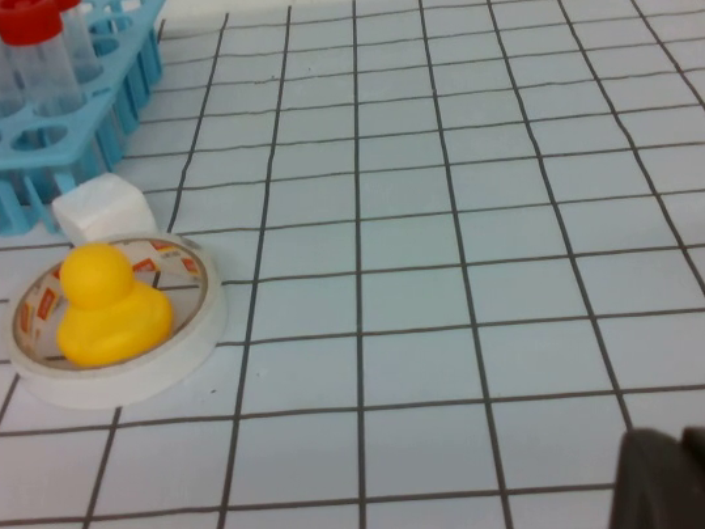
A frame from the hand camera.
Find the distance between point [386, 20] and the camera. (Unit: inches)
21.1 in
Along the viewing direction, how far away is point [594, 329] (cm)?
31.3 cm
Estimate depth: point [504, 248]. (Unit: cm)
35.3 cm
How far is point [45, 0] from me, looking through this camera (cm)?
35.5 cm
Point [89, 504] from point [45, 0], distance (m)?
0.222 m
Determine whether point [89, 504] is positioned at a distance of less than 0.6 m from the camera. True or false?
true
